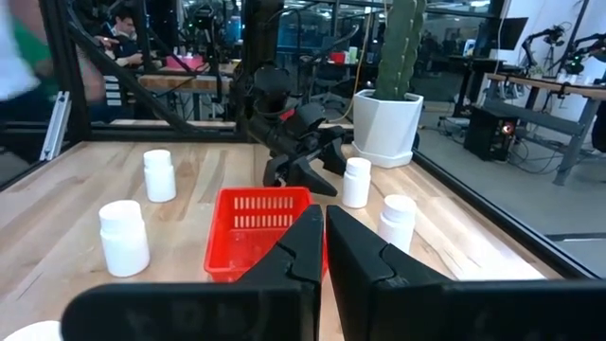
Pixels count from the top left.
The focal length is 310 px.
- Which is closer to the gripper's fingertips, the basket at (258,212) or the bottle at (356,178)?
- The basket.
